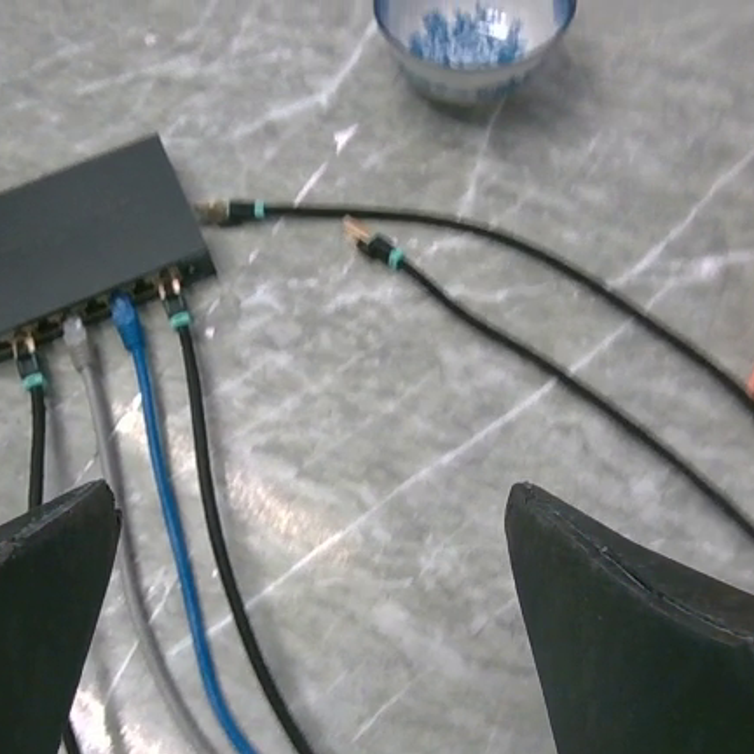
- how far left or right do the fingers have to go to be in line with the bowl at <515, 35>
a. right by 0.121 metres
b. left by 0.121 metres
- a
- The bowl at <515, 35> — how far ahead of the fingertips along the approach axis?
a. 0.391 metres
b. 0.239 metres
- a
